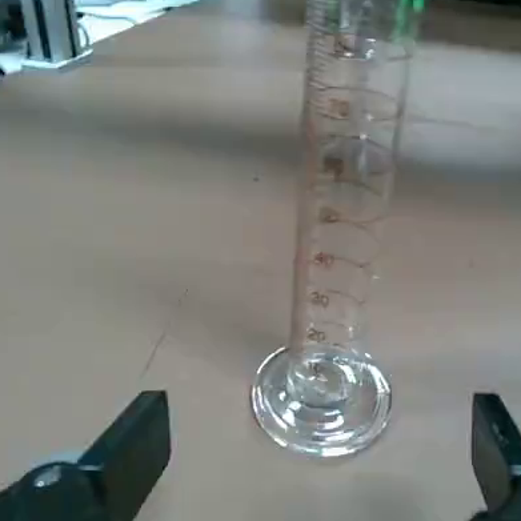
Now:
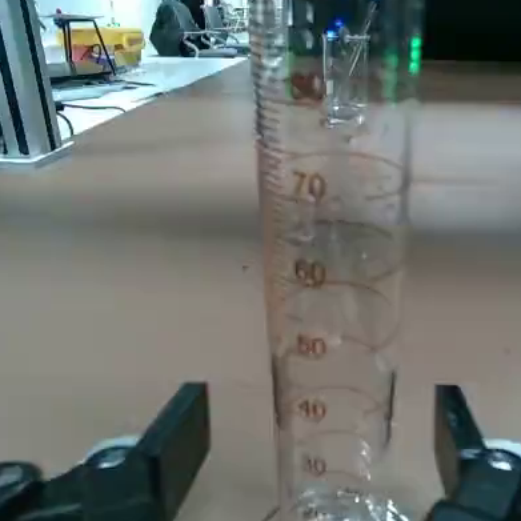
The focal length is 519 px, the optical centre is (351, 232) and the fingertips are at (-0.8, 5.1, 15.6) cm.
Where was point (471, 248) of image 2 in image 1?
[456, 179]
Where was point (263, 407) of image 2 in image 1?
[272, 285]
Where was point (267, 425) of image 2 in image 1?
[283, 298]
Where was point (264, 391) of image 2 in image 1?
[281, 274]
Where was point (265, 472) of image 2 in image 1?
[276, 328]
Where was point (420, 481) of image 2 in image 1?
[387, 357]
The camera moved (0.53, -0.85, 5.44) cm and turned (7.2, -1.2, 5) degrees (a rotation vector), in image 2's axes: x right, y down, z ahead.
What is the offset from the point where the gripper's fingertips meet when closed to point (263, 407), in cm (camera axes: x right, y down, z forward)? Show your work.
In image 1: (272, 285)
Lens distortion: small
Corrected for the turn = (272, 285) rotated by (-7.2, 1.2, -5) degrees = (289, 358)
Parallax in y = 358 - 407 = -49 px
Pixels from centre = 358 - 232 = 126 px
Depth = (focal length * move down - pixels from centre * move ahead) / parallax = (519 * (-0.85) - 126 * 5.44) / (-49) = (-441.15 - 685.44) / (-49) = -1126.59 / (-49) = 23.0 cm
Right of the camera = (x - centre x) * depth / focal length = (263 - 351) * 23.0 / 519 = -3.9 cm
Down from the camera = (y - centre y) * depth / focal length = (407 - 232) * 23.0 / 519 = 7.8 cm
From the fingertips = (right, down, depth) - fingertips = (-3.9, 7.8, 23.0) - (-0.8, 5.1, 15.6) = (-3.1, 2.7, 7.4) cm
Would the fingertips close on that exact spot? no
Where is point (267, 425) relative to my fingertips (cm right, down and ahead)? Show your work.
In image 1: (283, 298)
Lens distortion: small
Corrected for the turn = (283, 298) rotated by (-7.2, 1.2, -5) degrees = (301, 371)
Parallax in y = 371 - 425 = -54 px
Pixels from centre = 371 - 232 = 139 px
Depth = (focal length * move down - pixels from centre * move ahead) / parallax = (519 * (-0.85) - 139 * 5.44) / (-54) = (-441.15 - 756.16) / (-54) = -1197.31 / (-54) = 22.2 cm
Right of the camera = (x - centre x) * depth / focal length = (267 - 351) * 22.2 / 519 = -3.6 cm
Down from the camera = (y - centre y) * depth / focal length = (425 - 232) * 22.2 / 519 = 8.3 cm
From the fingertips = (right, down, depth) - fingertips = (-3.6, 8.3, 22.2) - (-0.8, 5.1, 15.6) = (-2.8, 3.2, 6.6) cm
Would the fingertips close on that exact spot? no
